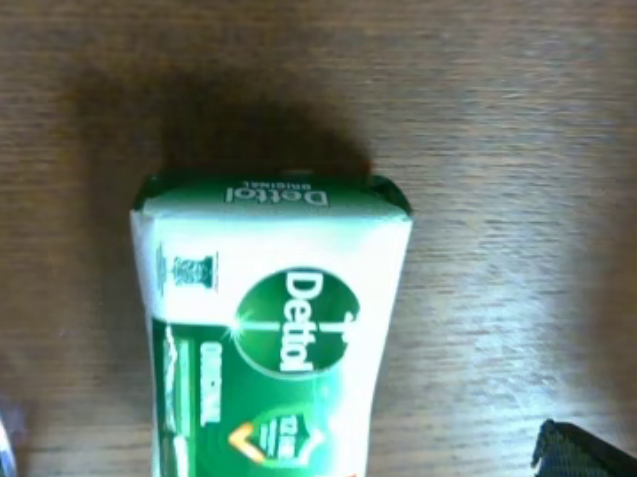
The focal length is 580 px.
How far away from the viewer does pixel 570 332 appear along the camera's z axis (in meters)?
0.166

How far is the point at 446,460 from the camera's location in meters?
0.187

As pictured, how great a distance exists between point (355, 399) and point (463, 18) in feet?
0.289

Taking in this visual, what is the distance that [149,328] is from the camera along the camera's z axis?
12.3cm

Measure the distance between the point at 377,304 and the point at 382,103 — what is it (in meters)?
0.045

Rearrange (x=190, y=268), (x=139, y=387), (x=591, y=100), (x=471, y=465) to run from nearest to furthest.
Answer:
(x=190, y=268), (x=591, y=100), (x=139, y=387), (x=471, y=465)

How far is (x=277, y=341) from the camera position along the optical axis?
0.124m

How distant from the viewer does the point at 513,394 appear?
17.6 cm

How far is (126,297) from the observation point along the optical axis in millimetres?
149

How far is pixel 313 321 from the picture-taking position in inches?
4.83

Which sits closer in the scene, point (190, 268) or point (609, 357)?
point (190, 268)

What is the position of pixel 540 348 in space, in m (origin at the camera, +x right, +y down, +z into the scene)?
(0.063, 0.032, 0.168)

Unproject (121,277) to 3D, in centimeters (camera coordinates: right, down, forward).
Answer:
(-5.1, 1.0, 14.6)

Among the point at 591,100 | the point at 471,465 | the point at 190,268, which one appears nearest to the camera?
the point at 190,268

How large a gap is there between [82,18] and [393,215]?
7.6cm

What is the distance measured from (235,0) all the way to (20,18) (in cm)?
4.5

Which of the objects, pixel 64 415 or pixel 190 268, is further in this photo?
pixel 64 415

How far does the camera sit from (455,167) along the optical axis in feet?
0.461

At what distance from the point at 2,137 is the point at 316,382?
91 mm

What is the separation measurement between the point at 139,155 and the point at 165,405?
58 millimetres

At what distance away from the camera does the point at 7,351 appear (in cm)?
15.3

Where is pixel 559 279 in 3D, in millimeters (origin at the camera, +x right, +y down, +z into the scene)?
(64, 11, 158)
